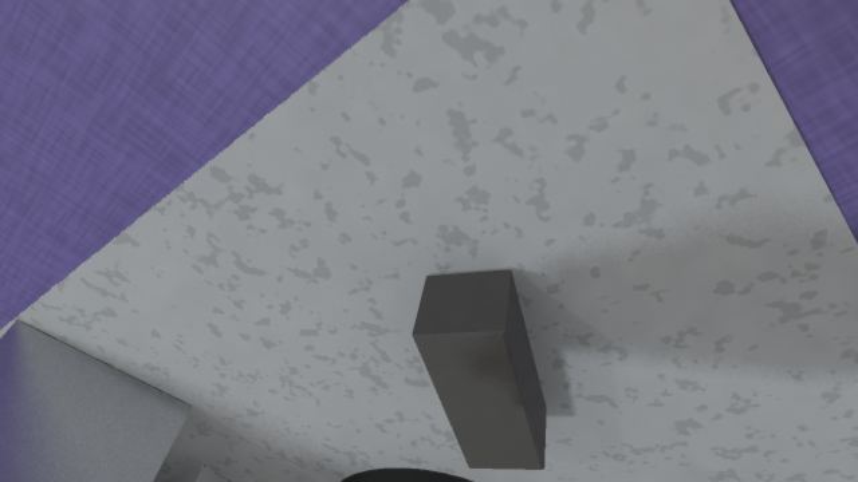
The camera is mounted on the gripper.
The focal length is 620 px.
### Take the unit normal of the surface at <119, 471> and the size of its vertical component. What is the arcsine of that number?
0°

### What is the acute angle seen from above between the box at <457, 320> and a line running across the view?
75°

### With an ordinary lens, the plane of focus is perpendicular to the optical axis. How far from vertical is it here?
47°

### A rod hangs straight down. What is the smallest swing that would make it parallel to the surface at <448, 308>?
0°

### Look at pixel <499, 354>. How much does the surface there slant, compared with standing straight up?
89°

